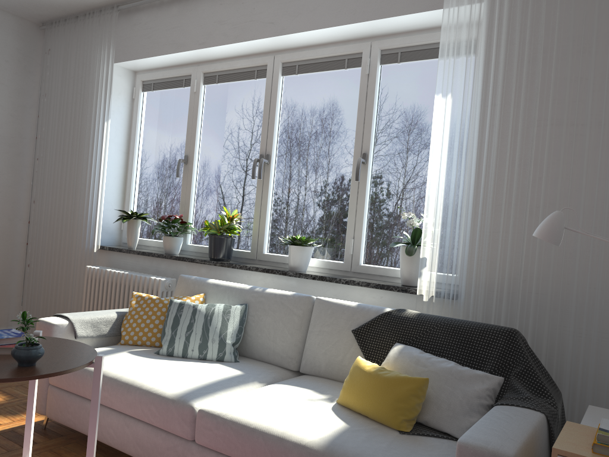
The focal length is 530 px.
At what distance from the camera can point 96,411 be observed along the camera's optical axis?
1816mm

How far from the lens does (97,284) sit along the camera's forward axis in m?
4.01

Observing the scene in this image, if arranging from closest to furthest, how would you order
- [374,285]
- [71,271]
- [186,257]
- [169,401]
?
[169,401] → [374,285] → [186,257] → [71,271]

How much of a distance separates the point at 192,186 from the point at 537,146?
2563 mm

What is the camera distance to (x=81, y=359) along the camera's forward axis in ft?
5.92

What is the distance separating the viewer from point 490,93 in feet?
8.54

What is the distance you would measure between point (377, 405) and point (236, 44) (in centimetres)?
268

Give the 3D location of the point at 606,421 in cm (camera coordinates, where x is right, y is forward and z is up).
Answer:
(89, 156, -54)

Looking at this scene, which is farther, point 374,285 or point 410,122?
point 410,122

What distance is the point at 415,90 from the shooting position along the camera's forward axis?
3174 millimetres

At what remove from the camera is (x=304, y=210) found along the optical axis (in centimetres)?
358

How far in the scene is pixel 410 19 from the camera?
9.86ft

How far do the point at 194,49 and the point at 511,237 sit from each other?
2622 mm

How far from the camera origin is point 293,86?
12.0 feet

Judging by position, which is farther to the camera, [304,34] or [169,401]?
[304,34]

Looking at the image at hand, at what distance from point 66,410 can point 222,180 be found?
197cm

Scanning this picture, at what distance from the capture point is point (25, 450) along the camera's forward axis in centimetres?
210

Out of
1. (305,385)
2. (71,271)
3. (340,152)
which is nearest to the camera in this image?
(305,385)

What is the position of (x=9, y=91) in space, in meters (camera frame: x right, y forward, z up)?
(-2.66, 4.76, 1.32)

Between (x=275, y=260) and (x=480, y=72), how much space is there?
177cm

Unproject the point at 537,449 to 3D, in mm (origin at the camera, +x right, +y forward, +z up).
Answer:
(786, 1779, -714)

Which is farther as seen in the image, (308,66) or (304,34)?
(308,66)

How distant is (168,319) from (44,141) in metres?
2.75
